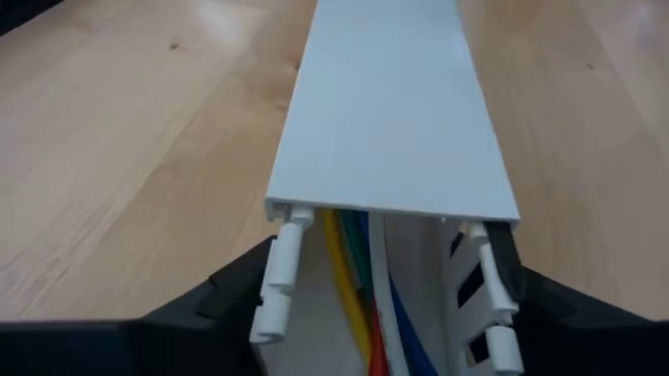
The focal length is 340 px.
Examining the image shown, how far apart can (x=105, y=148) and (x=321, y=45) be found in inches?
3.82

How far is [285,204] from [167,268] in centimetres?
5.9

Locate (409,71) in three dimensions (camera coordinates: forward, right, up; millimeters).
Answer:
(98, 21, 35)

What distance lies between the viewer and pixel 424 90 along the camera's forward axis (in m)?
0.093

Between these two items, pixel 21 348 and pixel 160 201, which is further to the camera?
pixel 160 201

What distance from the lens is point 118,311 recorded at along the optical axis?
96 mm

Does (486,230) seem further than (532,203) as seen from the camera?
No

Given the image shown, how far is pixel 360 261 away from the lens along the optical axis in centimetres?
10.9

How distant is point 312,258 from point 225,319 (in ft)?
0.173

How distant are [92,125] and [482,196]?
153 millimetres

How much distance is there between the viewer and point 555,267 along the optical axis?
0.378 feet

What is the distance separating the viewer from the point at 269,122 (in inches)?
5.91

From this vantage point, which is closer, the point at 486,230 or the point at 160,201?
the point at 486,230

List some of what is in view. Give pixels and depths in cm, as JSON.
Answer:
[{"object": "white slotted duct", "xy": [476, 298], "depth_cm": 7.4}]

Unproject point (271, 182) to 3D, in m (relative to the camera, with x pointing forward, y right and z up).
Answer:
(0.071, -0.014, 0.002)

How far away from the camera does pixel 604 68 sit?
200mm

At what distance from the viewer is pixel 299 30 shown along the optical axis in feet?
0.660

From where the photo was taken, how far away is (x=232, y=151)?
0.138 meters
